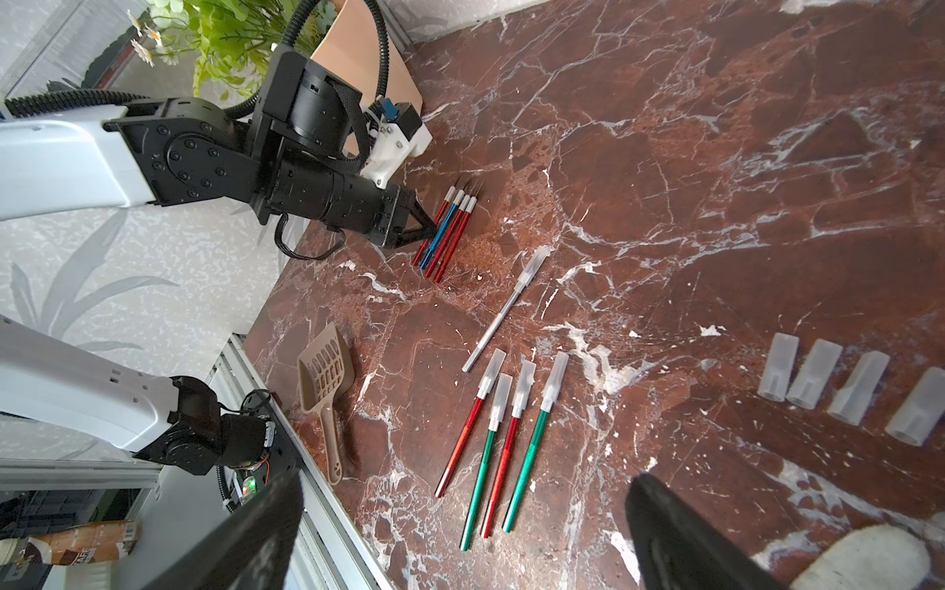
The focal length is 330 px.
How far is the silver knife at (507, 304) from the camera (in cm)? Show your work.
Real size: about 14.8 cm
Edge pixels: (464, 371), (546, 245)
Size in the image = sqrt((546 - 464)^2 + (371 - 245)^2) = 150 px
Depth = focal length * real size / size in the image = 330 * 14.8 / 150 = 32.6 cm
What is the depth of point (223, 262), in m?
0.676
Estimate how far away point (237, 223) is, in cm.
67.4
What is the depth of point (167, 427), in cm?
36.9
